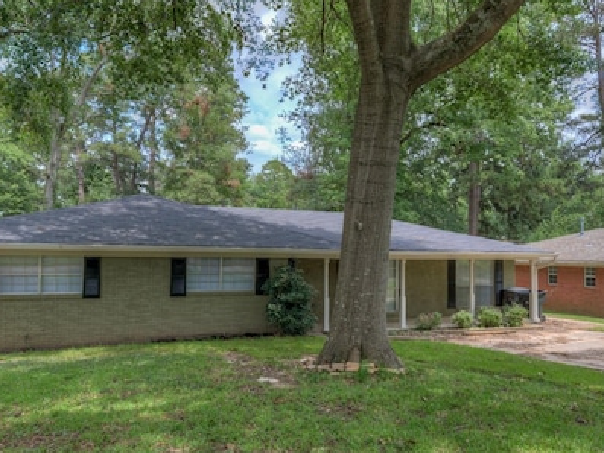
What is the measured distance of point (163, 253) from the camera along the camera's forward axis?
1093 centimetres

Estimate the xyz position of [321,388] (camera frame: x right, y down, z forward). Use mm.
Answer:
(239, 1980, 5799)

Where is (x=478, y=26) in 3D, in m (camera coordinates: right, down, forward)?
(2.42, -2.73, 6.76)

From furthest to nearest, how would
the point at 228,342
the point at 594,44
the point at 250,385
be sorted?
the point at 594,44
the point at 228,342
the point at 250,385

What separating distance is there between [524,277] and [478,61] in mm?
12732

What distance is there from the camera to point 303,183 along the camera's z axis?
3290cm

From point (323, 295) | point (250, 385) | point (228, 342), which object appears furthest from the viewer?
point (323, 295)

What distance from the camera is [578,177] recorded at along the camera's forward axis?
110ft

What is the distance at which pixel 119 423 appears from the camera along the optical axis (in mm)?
4650

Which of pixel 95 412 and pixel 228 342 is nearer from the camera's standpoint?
pixel 95 412

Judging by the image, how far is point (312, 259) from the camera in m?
13.0

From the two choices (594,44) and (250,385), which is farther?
(594,44)

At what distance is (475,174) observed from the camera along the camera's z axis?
86.6 ft

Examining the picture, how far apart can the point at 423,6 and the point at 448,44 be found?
13.7 m

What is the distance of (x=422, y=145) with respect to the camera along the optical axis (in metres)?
25.2

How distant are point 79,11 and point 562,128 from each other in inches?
1205

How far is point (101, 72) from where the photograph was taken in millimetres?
22462

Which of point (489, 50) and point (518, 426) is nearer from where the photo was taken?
point (518, 426)

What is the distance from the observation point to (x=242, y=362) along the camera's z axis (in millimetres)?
7857

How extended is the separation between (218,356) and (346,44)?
9228mm

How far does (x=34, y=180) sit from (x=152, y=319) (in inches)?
1022

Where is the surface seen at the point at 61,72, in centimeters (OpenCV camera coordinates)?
(-536, -342, 1084)

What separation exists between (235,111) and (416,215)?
1309 cm
